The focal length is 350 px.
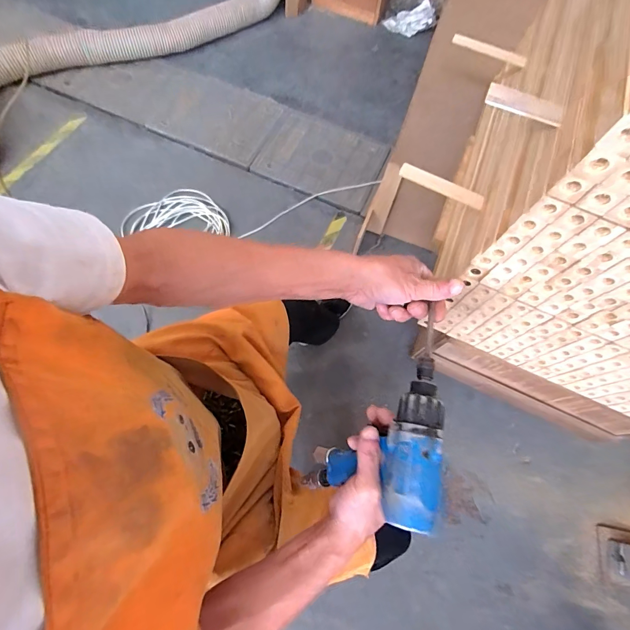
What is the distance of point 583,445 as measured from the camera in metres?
1.189

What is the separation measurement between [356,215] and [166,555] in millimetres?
1390

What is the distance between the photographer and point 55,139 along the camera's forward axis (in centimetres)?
158.2

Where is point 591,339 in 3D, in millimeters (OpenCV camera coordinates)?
(345, 31, 440)

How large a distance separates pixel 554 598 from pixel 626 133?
4.306 feet

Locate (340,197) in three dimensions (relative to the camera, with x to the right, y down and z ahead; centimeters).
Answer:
(10.9, -50.0, 149.5)

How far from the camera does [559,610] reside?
3.309ft

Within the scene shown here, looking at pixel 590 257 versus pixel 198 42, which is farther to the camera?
pixel 198 42

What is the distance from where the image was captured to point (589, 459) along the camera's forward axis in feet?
3.858

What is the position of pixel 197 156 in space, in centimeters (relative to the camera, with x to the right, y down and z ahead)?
(-52.1, -70.2, 156.3)

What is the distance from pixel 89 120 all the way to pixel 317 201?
3.824 ft

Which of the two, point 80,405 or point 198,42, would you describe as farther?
point 198,42

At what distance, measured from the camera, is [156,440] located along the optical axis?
0.937 feet

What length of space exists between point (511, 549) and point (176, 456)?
1.178m

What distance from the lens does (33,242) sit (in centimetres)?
24.0

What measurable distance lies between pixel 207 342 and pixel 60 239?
0.338 m

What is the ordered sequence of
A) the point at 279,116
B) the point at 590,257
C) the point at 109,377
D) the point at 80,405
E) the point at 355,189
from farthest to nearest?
1. the point at 279,116
2. the point at 355,189
3. the point at 590,257
4. the point at 109,377
5. the point at 80,405

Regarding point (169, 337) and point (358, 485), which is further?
point (169, 337)

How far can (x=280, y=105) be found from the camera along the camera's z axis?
68.34 inches

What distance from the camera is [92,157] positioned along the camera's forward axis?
1564 mm

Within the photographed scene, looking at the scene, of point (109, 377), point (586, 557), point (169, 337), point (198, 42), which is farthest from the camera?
point (198, 42)

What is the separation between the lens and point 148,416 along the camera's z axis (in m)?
0.293

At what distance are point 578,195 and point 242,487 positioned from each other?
0.502 m
